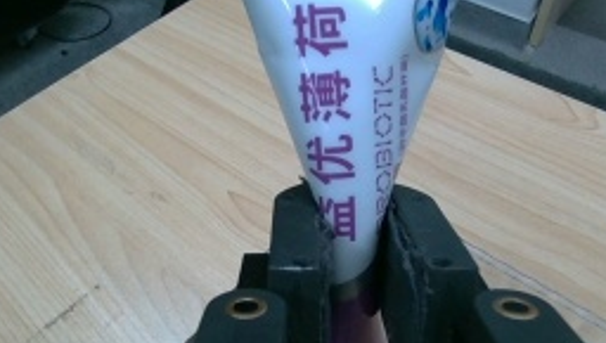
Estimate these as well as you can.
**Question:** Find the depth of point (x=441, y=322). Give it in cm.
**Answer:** 7.7cm.

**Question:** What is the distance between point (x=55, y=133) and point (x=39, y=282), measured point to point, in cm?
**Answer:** 10.4cm.

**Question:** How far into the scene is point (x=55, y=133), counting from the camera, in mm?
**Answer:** 310mm.

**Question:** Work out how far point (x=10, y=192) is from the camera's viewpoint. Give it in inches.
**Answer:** 11.0in.

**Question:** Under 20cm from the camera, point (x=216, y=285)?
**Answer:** No.

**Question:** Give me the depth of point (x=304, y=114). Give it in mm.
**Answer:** 80mm.

